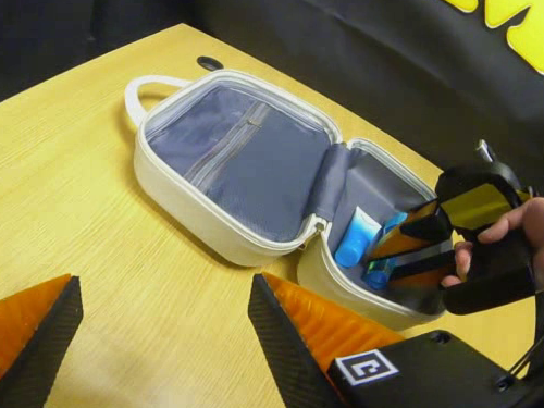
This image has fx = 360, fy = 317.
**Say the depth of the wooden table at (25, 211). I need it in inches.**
9.5 in

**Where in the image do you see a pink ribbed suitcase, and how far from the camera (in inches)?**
The camera can't see the pink ribbed suitcase from here.

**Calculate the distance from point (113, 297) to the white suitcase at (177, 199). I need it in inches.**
4.3 in

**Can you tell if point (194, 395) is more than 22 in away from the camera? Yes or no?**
no

